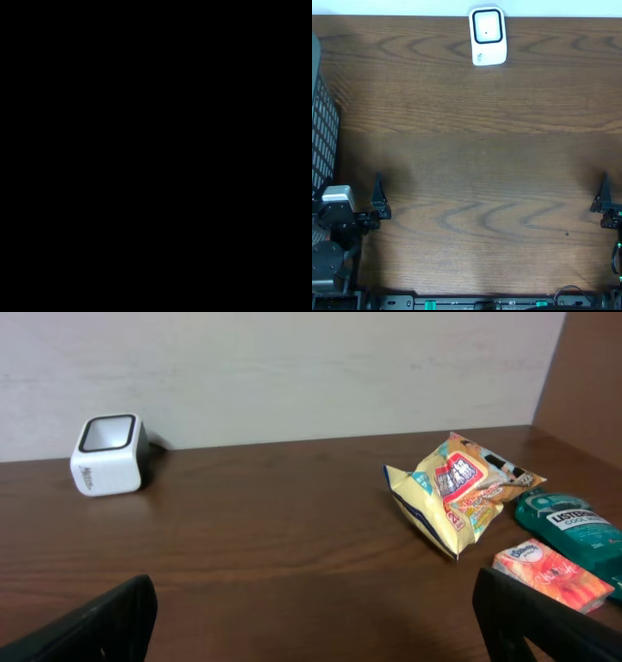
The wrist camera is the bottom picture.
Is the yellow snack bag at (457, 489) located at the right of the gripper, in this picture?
Yep
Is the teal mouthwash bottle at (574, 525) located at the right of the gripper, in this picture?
Yep
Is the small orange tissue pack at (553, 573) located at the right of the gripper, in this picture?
Yep
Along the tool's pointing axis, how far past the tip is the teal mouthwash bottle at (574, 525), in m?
Estimated 0.207 metres.
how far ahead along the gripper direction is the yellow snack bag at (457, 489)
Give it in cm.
The yellow snack bag at (457, 489): 27.8 centimetres.
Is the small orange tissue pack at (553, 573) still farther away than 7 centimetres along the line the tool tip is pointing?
Yep
